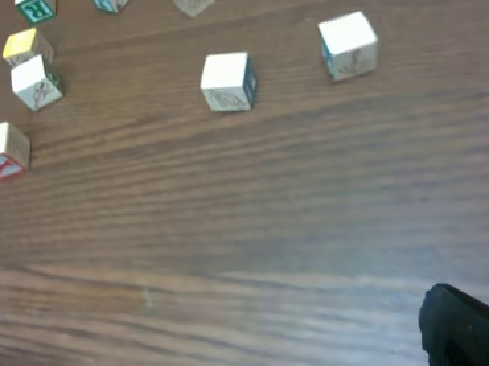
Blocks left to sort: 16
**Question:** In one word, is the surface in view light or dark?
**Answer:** Dark

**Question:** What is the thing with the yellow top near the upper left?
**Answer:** A small toy block

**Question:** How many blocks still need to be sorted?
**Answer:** There are 16 blocks left to sort.

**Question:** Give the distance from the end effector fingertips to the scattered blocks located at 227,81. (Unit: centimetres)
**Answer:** Approximately 21.0 centimetres

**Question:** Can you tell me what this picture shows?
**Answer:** Several small blocks are scattered on a dark wood-grain surface, with part of a black object at the lower right edge.

